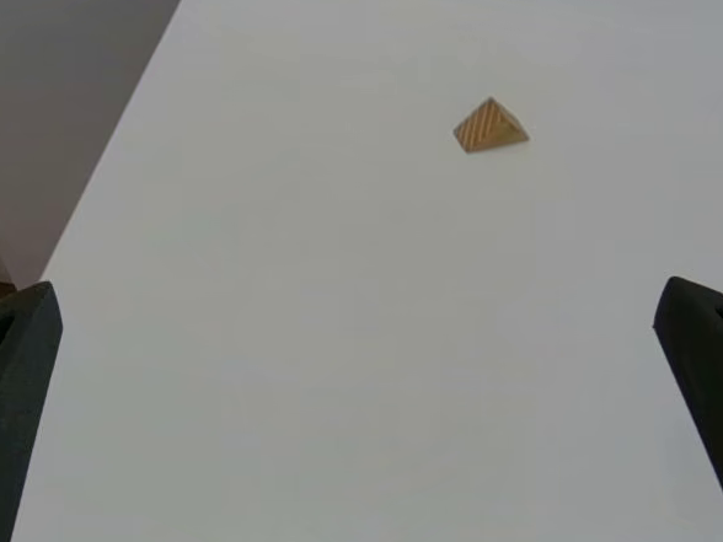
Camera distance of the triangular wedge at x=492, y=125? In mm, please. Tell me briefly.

551 mm.

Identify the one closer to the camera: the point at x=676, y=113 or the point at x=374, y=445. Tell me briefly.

Looks like the point at x=374, y=445.

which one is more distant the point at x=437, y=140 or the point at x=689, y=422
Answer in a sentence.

My answer is the point at x=437, y=140.

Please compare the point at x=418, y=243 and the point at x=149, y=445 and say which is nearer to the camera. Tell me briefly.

Looks like the point at x=149, y=445.

